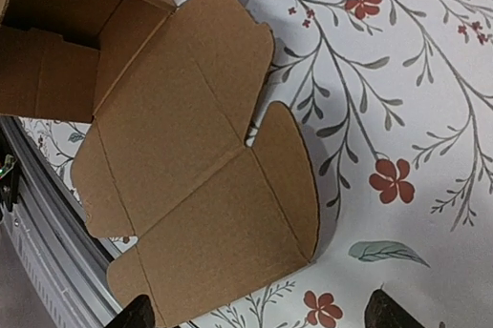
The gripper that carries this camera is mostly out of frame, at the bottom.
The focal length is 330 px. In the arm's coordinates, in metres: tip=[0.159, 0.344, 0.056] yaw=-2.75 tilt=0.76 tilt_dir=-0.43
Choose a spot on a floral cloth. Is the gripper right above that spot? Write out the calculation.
Floral cloth: at (414, 24)
Going straight down, the gripper lands at: (315, 275)
Gap right in the image ≈ 0.048 m
Gap up in the image ≈ 0.099 m
Image right, in the arm's axes = (cos(yaw), sin(yaw)) = (cos(-2.75), sin(-2.75)) = (-0.924, -0.382)
Image up, in the arm's axes = (-sin(yaw), cos(yaw)) = (0.382, -0.924)
Move = gap right × image right + gap up × image up = 0.048 × (-0.924, -0.382) + 0.099 × (0.382, -0.924) = (-0.007, -0.110) m
Goal = tip + move = (0.159, 0.344) + (-0.007, -0.110) = (0.152, 0.234) m
Distance to move = √((-0.007)² + (-0.110)²) = 0.110 m
Lined up (within 0.02 m)? 0.110 ≥ 0.02, so no
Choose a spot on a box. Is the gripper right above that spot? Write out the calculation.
Box: at (85, 40)
Going straight down, the gripper lands at: (315, 275)
Gap right in the image ≈ -0.172 m
Gap up in the image ≈ 0.148 m
Image right, in the arm's axes = (cos(yaw), sin(yaw)) = (cos(-2.75), sin(-2.75)) = (-0.924, -0.382)
Image up, in the arm's axes = (-sin(yaw), cos(yaw)) = (0.382, -0.924)
Move = gap right × image right + gap up × image up = -0.172 × (-0.924, -0.382) + 0.148 × (0.382, -0.924) = (0.215, -0.071) m
Goal = tip + move = (0.159, 0.344) + (0.215, -0.071) = (0.374, 0.273) m
Distance to move = √(0.215² + (-0.071)²) = 0.226 m
Lined up (within 0.02 m)? 0.226 ≥ 0.02, so no
